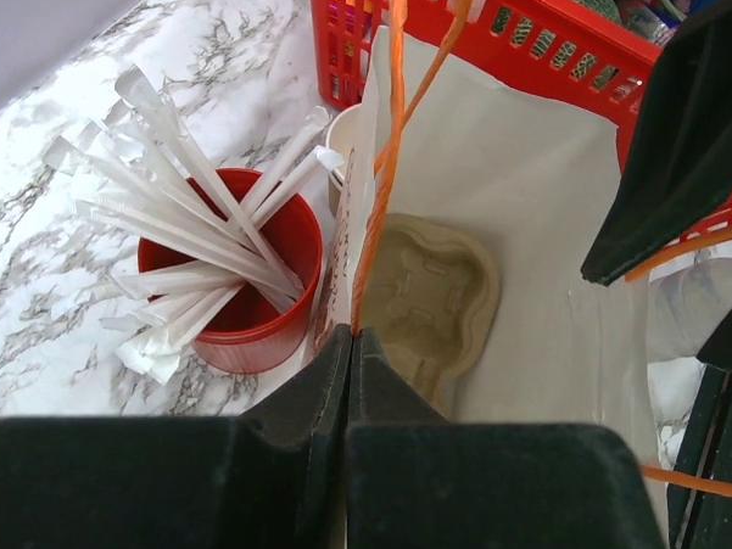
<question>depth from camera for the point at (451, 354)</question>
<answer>0.348 m.</answer>
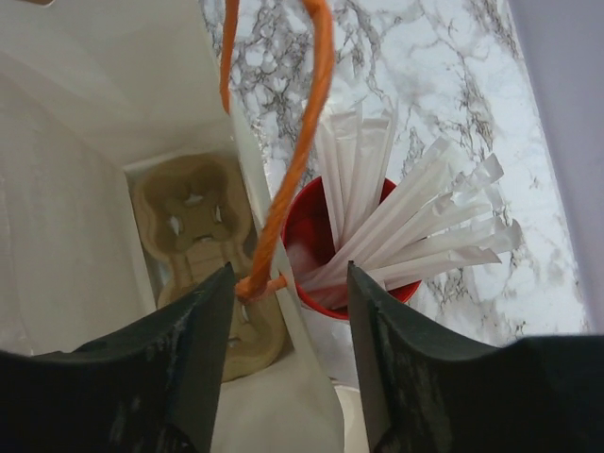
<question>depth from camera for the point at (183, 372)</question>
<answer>0.084 m.</answer>
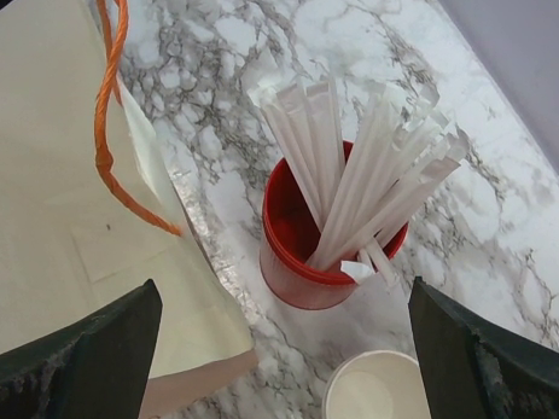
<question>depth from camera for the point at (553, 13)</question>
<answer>0.469 m.</answer>
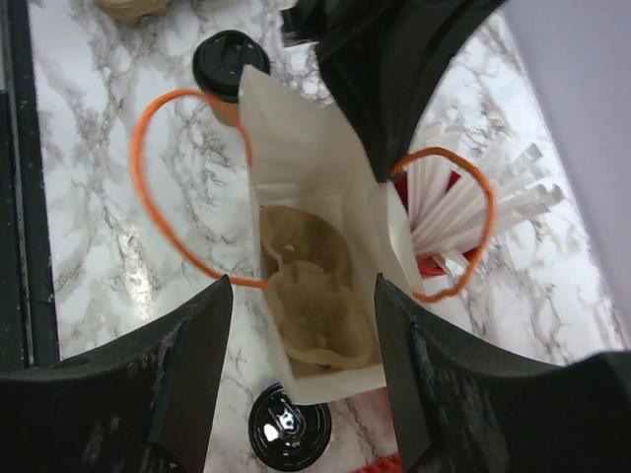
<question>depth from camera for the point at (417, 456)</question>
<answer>0.092 m.</answer>
